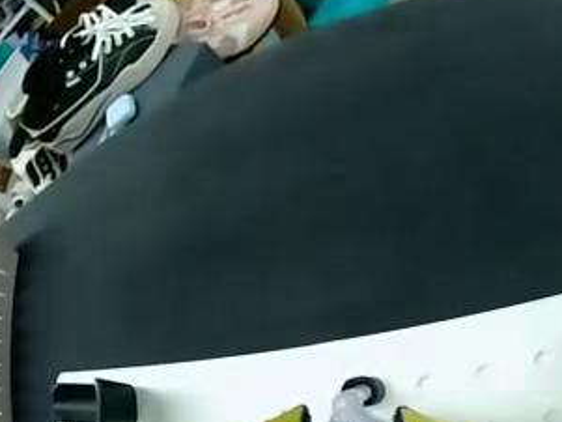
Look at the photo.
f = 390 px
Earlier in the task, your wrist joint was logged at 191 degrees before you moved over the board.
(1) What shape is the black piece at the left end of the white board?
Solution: It is blocky and roughly rectangular.
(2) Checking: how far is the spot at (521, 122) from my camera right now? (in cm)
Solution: 14.3 centimetres
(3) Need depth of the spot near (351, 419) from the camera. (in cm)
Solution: 8.7 centimetres
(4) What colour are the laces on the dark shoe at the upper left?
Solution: White
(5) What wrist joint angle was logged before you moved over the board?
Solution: The wrist joint was logged at 191 degrees.
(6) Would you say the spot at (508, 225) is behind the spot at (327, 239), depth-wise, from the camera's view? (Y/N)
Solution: N
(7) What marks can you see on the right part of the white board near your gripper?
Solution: It has small, round, dimple-like spots spaced across its surface.
